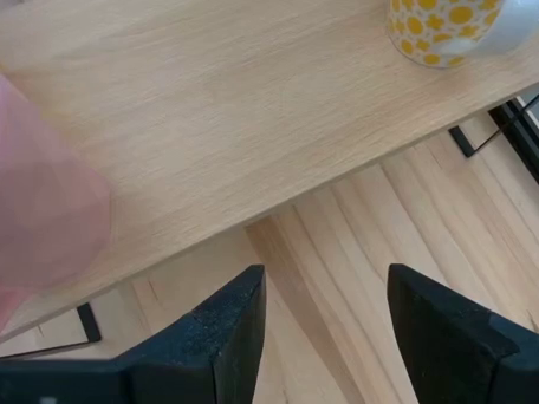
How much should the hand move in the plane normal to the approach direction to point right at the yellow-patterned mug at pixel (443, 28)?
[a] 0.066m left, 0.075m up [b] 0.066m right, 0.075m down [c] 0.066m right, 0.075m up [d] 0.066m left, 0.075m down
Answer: c
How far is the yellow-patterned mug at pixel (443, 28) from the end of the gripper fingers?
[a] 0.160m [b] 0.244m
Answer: a
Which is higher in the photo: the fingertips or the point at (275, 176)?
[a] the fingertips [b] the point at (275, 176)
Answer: b
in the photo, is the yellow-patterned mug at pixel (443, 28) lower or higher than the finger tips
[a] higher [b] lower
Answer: a
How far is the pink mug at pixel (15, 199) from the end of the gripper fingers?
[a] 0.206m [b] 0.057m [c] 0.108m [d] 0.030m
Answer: c
